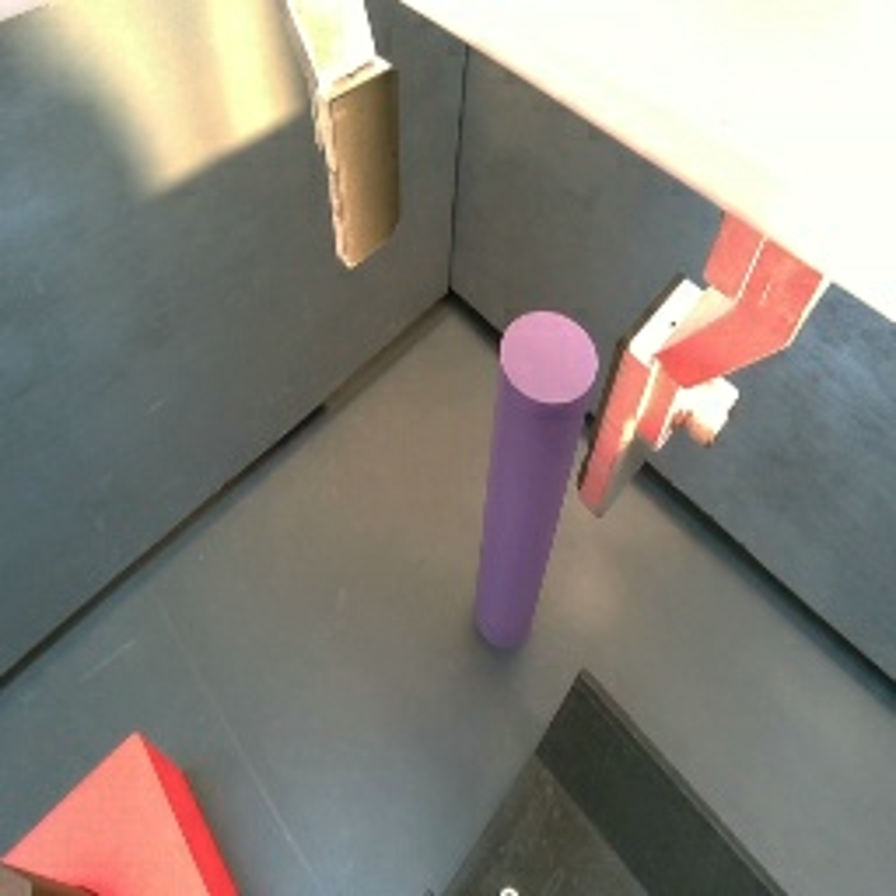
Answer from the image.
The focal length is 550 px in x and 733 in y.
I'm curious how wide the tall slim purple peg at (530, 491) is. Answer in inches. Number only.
1.2
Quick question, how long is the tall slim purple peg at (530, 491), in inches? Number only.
5.7
